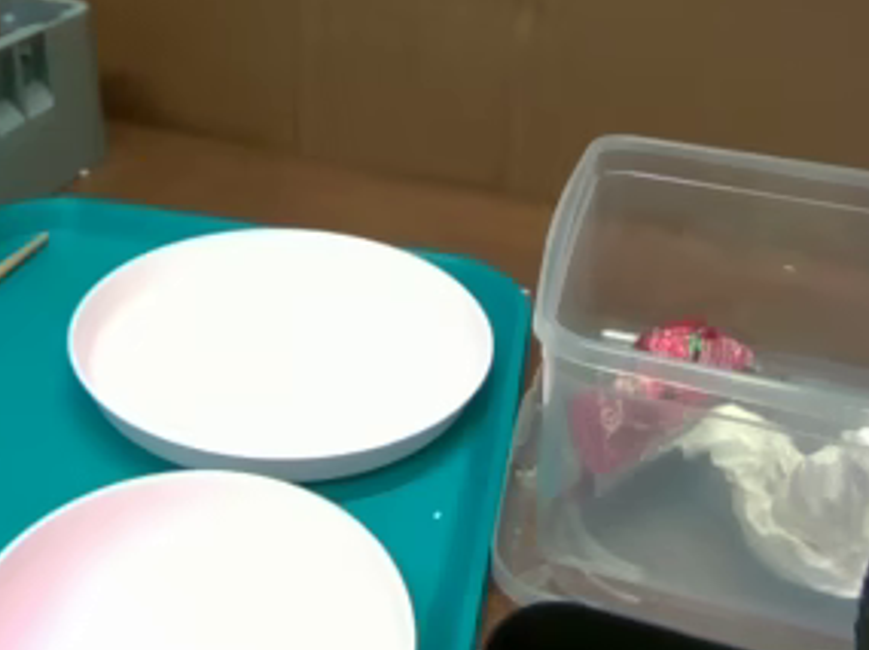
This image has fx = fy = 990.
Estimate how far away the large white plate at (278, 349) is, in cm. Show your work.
Actual size: about 18.5 cm
Edges: (74, 323), (482, 380)
Size in the image = sqrt((482 - 74)^2 + (380 - 323)^2) = 412 px
Depth = focal length * actual size / size in the image = 990 * 18.5 / 412 = 44.5 cm
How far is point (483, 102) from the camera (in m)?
0.628
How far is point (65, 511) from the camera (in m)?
0.301
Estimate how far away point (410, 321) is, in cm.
45.6
